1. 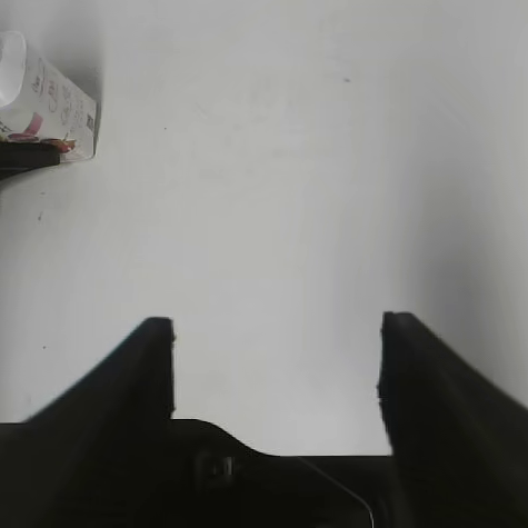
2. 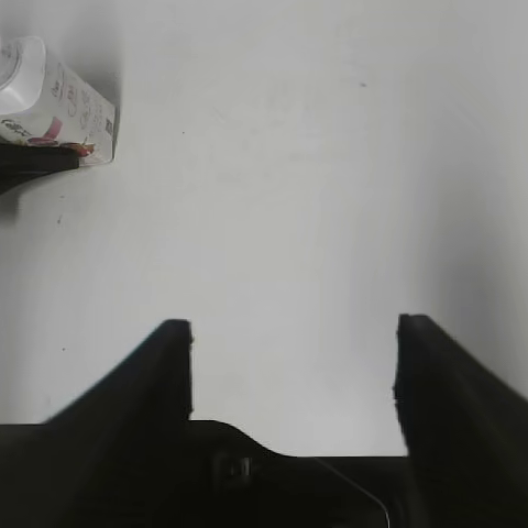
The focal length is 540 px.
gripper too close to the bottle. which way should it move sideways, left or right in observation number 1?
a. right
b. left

a

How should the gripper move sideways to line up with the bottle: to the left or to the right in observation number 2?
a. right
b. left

b

